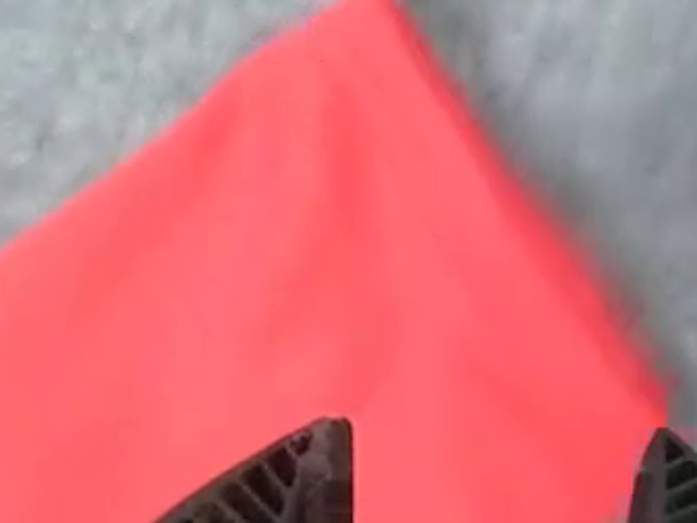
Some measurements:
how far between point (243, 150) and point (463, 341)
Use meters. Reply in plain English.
Around 0.078 m, point to point.
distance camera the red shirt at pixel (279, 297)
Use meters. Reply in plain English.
Around 0.254 m.
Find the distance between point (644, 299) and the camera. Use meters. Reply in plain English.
Roughly 0.250 m.
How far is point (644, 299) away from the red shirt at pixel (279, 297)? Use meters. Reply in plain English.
Somewhere around 0.100 m.
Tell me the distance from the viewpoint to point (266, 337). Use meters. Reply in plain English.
Looks like 0.254 m.
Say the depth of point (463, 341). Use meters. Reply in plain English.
It's about 0.252 m away.
